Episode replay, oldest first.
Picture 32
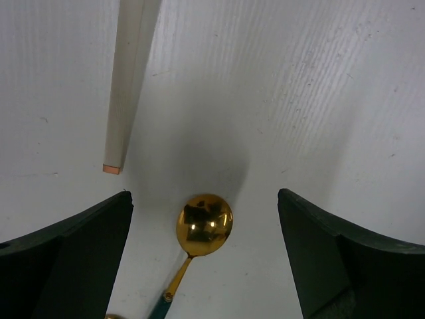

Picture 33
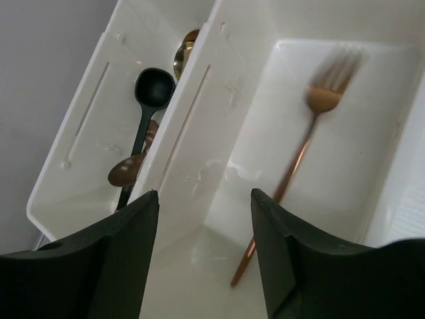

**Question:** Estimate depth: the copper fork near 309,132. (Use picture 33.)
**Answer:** around 221 mm

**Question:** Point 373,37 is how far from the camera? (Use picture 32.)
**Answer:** around 151 mm

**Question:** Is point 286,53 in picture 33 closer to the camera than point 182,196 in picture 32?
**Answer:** no

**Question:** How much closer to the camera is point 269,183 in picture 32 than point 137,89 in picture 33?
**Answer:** 114 mm

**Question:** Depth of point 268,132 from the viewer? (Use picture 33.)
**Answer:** around 240 mm

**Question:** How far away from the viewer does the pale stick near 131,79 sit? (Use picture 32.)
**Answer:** around 155 mm

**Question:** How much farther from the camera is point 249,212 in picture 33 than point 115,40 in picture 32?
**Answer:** 84 mm

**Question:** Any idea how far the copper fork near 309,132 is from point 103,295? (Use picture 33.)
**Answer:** around 194 mm

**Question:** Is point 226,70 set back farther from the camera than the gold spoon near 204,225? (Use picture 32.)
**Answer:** no

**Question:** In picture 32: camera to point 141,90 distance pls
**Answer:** around 157 mm

